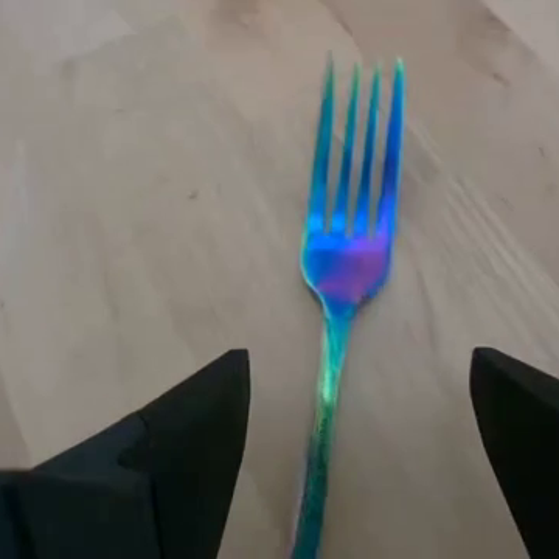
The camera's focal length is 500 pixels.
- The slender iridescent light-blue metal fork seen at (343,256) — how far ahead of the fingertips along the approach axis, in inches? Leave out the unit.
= 1.3
